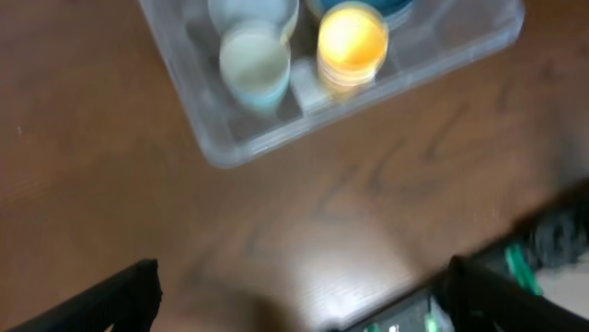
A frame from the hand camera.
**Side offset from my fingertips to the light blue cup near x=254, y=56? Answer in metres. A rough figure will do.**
0.05 m to the left

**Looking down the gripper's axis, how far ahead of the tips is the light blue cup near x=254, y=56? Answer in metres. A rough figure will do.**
0.28 m

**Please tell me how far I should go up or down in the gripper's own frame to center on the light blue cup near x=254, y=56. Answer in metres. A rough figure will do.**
0.04 m up

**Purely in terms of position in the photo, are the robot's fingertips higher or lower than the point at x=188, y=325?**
higher

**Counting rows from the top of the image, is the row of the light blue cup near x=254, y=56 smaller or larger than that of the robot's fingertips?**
smaller

